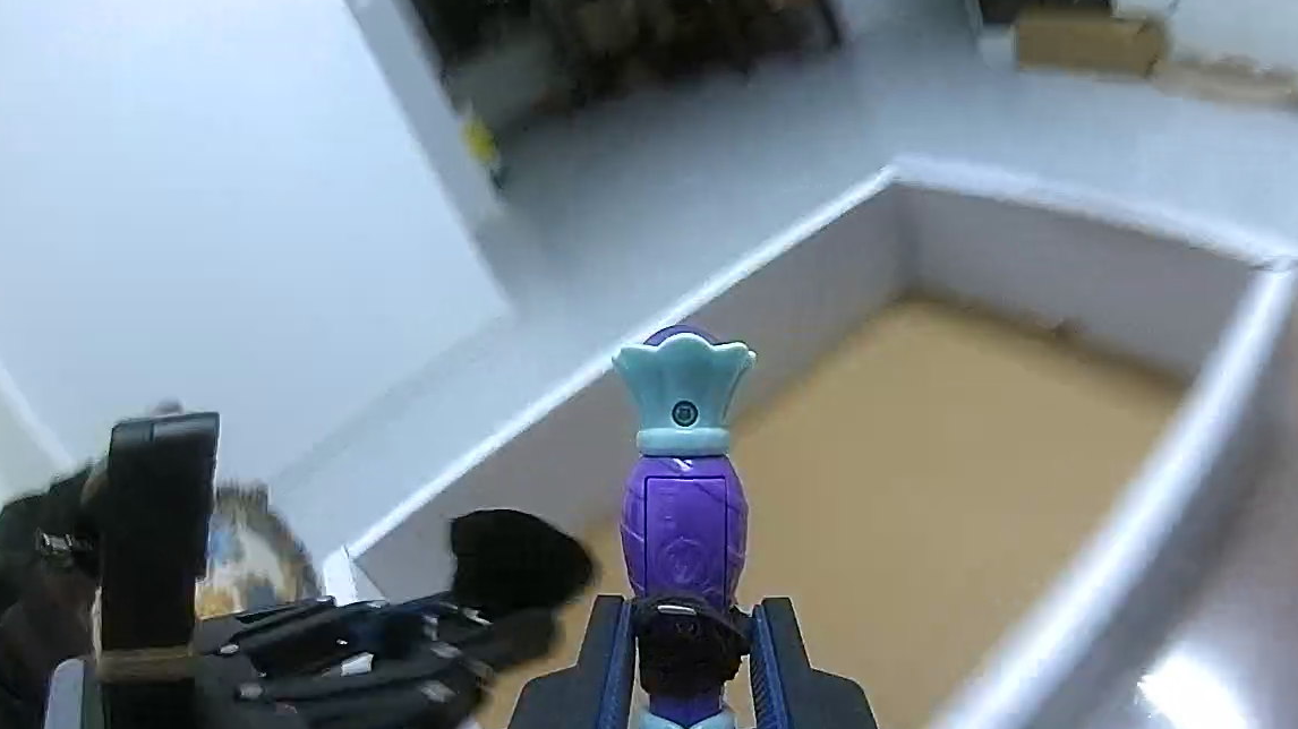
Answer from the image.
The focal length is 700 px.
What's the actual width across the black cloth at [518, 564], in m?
approx. 0.035 metres
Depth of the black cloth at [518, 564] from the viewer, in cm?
approx. 22.9 centimetres
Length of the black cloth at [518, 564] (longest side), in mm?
approx. 52 millimetres
